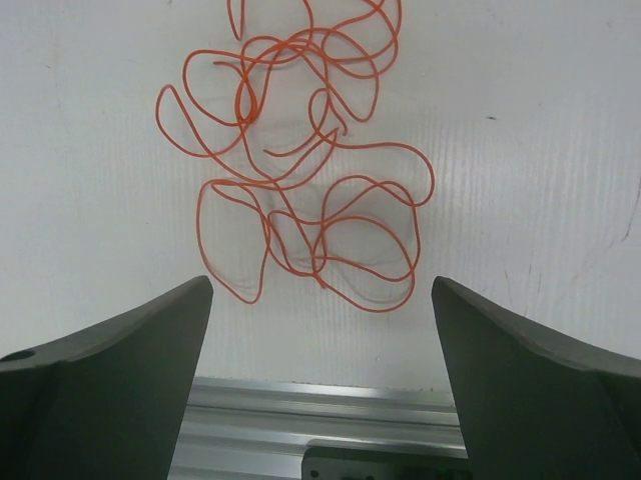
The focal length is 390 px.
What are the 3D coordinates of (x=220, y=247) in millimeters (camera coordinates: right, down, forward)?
(-70, 2, 270)

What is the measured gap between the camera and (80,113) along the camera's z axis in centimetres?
26.8

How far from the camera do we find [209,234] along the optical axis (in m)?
0.270

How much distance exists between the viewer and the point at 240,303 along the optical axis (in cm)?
27.6

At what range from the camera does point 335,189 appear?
251 millimetres

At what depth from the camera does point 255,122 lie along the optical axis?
0.251 meters

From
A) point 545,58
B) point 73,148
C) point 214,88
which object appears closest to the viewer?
point 545,58

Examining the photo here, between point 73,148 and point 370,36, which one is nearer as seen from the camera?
point 370,36

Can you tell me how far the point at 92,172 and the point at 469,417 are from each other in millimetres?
281

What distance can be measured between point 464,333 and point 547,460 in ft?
0.142

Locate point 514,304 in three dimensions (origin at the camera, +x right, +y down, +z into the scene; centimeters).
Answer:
(12.3, 3.8, 24.8)

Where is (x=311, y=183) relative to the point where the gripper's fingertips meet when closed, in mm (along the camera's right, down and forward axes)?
(-5, -58, 104)

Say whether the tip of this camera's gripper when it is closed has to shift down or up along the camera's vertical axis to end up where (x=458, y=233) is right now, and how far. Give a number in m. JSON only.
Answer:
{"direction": "up", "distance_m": 0.025}

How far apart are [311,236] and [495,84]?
0.143 m

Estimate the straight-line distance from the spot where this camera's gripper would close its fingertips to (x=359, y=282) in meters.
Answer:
0.114

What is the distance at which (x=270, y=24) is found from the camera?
0.786 feet

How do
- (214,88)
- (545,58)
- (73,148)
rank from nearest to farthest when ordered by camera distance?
(545,58) < (214,88) < (73,148)

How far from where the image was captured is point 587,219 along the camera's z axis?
0.762 feet

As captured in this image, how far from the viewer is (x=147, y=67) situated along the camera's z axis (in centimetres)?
25.6

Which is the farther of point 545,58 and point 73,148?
point 73,148

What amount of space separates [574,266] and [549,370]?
20.1cm

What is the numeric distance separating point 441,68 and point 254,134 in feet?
0.397

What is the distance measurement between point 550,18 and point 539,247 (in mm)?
131

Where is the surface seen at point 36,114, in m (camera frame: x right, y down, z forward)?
(-0.202, -0.093, 0.273)

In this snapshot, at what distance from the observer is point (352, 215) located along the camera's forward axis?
9.96 inches

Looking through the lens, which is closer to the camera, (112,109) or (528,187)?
(528,187)

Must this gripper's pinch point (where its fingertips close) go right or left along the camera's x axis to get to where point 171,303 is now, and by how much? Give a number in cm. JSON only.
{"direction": "left", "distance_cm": 4.3}
